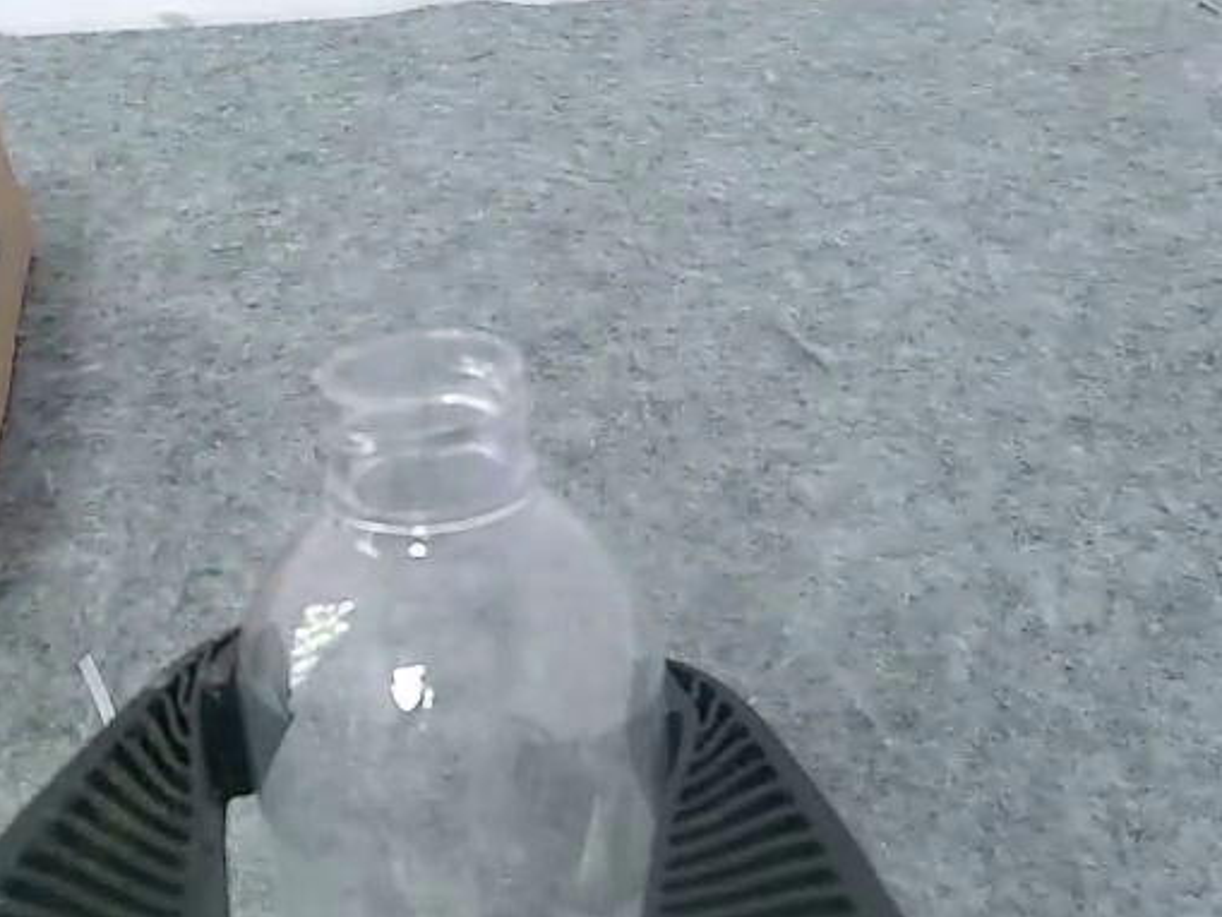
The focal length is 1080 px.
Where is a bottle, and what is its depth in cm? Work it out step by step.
Pixel: (450, 687)
Endpoints: (241, 682), (661, 682)
Size in the image = 661 - 241 = 420 px
Physical size: about 4.6 cm
Depth = focal length * physical size / size in the image = 1080 * 4.6 / 420 = 11.8 cm
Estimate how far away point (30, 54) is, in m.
0.460
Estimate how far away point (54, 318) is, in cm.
34.7
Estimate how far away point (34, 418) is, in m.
0.317
